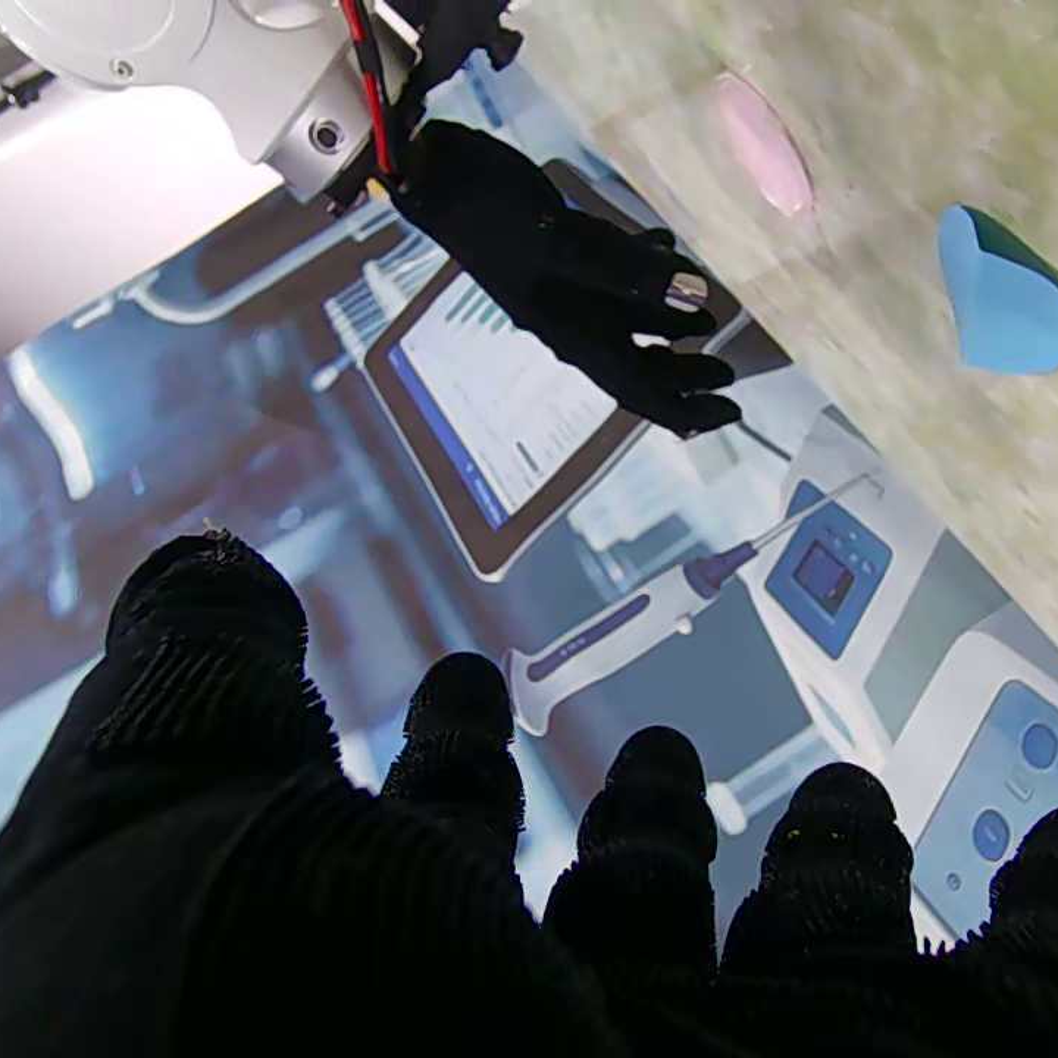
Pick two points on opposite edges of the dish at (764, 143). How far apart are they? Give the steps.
Actual size ≈ 8.5 cm
Edges: (725, 72), (798, 217)
Size in the image = √((798 − 725)² + (217 − 72)²) = 162 px
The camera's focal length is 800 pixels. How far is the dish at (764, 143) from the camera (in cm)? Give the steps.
Depth = focal length × actual size ÷ size in the image = 800 × 8.5 ÷ 162 = 42.0 cm
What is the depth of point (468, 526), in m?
0.785
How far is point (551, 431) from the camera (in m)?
0.804
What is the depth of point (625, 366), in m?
0.378
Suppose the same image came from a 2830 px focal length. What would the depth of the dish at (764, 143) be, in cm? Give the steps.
Depth = focal length × actual size ÷ size in the image = 2830 × 8.5 ÷ 162 = 148.5 cm
